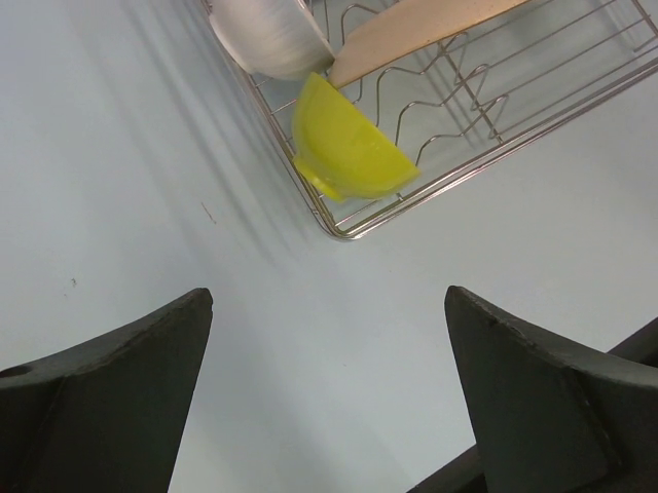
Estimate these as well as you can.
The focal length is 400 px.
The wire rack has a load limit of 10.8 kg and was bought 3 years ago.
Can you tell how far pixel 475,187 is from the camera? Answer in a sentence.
The distance between the camera and pixel 475,187 comes out to 38.8 centimeters.
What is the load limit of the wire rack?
10.8 kg
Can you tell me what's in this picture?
A metal wire dish rack holding a few pieces of dishware sits on a pale surface, with two dark gripper fingers in the foreground.
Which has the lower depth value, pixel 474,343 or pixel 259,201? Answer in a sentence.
Depth-wise, of pixel 474,343 and pixel 259,201, the nearer is pixel 474,343.
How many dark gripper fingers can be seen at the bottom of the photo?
There are two gripper fingers.
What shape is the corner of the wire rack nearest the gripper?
Rounded
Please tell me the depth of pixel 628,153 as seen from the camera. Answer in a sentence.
The camera is separated from pixel 628,153 by 39.5 centimeters.
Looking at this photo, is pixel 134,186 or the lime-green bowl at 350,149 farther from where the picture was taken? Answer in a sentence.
Between pixel 134,186 and the lime-green bowl at 350,149, the more distant from the lens is pixel 134,186.
